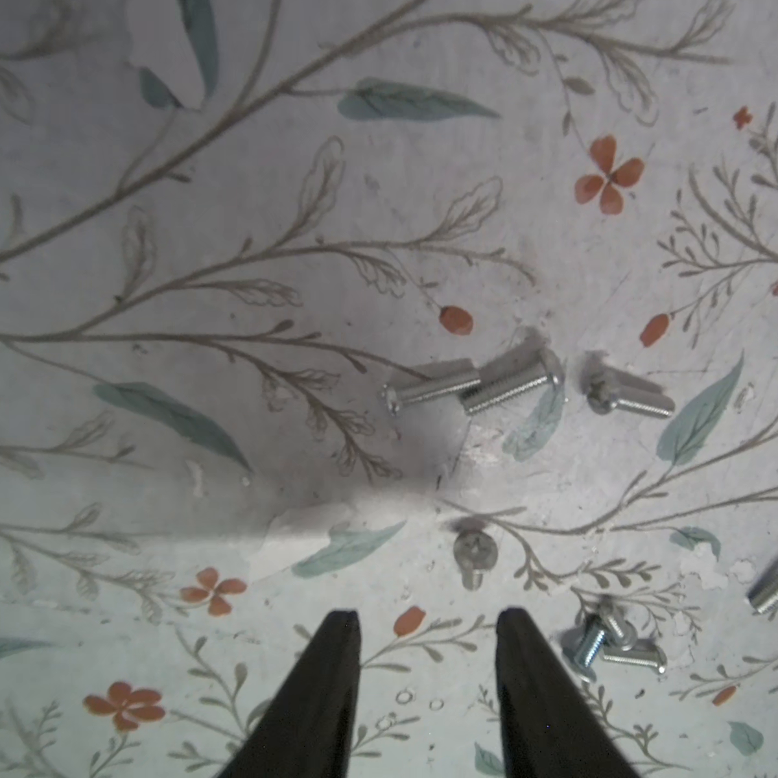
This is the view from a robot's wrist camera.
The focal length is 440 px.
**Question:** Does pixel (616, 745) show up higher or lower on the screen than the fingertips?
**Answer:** lower

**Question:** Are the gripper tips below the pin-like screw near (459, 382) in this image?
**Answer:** yes

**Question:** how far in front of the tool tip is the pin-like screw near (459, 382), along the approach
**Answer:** about 0.029 m

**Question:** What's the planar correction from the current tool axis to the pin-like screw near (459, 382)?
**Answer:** right by 0.005 m and up by 0.043 m

